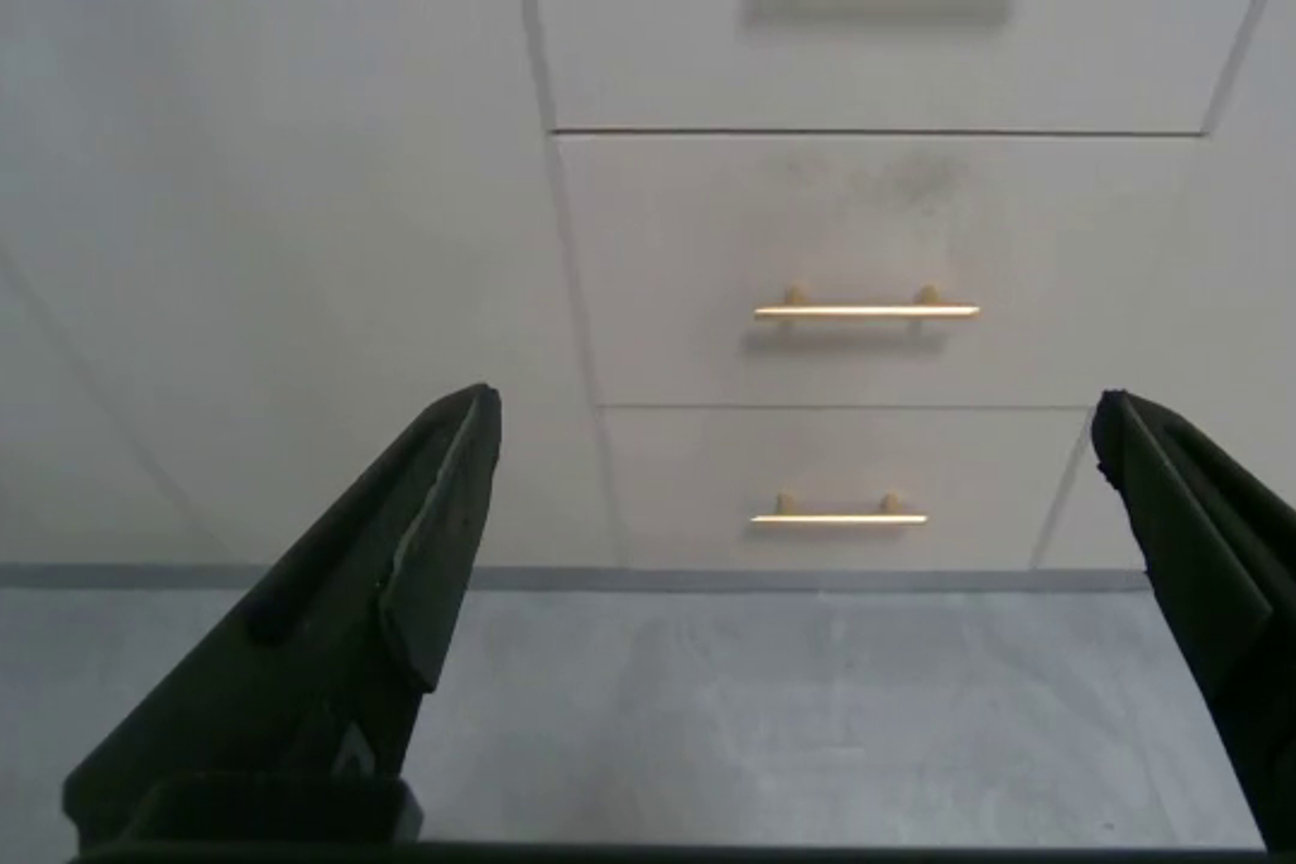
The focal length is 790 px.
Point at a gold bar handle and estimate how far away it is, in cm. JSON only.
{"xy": [793, 310], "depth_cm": 57.5}
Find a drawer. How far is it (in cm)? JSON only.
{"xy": [709, 459], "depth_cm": 69.6}
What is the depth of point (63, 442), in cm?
69.2
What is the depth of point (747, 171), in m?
0.507
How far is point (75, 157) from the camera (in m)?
0.496
